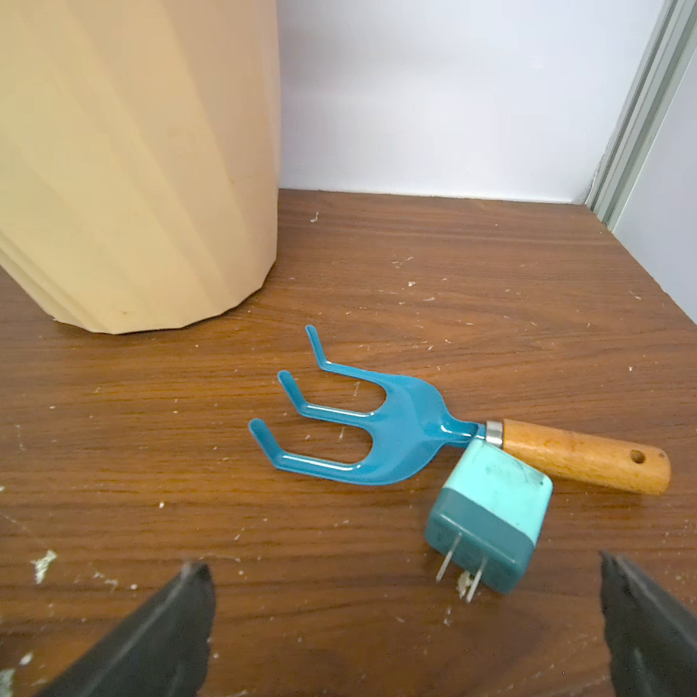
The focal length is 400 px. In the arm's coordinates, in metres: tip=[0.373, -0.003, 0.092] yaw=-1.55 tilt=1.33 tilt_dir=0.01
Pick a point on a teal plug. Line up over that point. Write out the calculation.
Teal plug: at (485, 518)
Spot straight below the gripper: (390, 681)
Gap right in the image ≈ 0.036 m
Gap up in the image ≈ 0.044 m
Image right, in the arm's axes = (cos(yaw), sin(yaw)) = (cos(-1.55), sin(-1.55)) = (0.021, -1.000)
Image up, in the arm's axes = (-sin(yaw), cos(yaw)) = (1.000, 0.021)
Move = gap right × image right + gap up × image up = 0.036 × (0.021, -1.000) + 0.044 × (1.000, 0.021) = (0.045, -0.035) m
Goal = tip + move = (0.373, -0.003) + (0.045, -0.035) = (0.418, -0.038) m
Length of the move = √(0.045² + (-0.035)²) = 0.057 m
Already lined up (within 0.02 m)? 0.057 ≥ 0.02, so no
